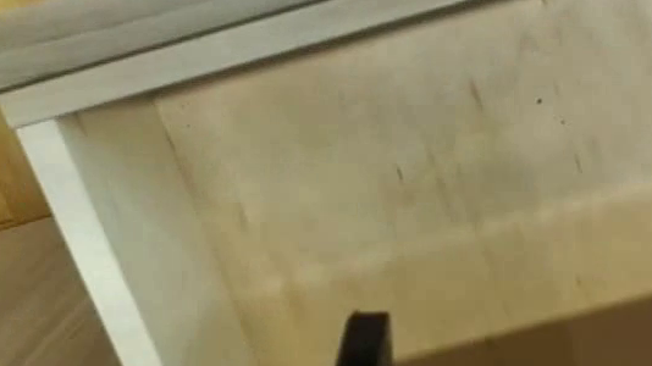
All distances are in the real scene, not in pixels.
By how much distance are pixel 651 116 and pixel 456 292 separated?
11.2 cm

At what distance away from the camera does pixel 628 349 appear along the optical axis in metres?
0.380

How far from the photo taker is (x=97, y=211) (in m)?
0.299

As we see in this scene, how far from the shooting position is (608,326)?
379mm

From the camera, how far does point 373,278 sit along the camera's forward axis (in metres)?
0.388

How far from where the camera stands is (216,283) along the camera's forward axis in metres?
0.387

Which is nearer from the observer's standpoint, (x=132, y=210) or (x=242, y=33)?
(x=242, y=33)

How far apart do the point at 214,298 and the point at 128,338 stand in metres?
0.073

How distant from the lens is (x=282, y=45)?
0.269m

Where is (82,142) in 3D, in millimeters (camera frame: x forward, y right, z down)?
(305, -77, -13)

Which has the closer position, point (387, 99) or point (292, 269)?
point (387, 99)

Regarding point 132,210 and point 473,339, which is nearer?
point 132,210

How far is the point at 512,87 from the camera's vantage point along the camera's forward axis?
35.8 centimetres

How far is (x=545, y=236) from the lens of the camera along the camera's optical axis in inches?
14.68

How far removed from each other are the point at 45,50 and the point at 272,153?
0.415 feet

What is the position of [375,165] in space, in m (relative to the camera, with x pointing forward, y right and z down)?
(0.375, 0.021, -0.007)

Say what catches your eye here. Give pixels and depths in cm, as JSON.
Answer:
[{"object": "pulled-out wooden drawer", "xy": [590, 143], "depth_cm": 36.0}]

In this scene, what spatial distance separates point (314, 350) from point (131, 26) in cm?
18.8
